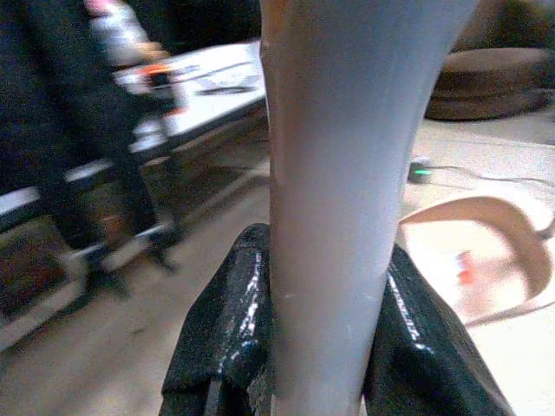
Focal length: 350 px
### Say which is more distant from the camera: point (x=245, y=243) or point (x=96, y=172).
point (x=96, y=172)

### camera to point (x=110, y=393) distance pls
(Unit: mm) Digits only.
858

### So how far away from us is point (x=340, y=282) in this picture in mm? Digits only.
58

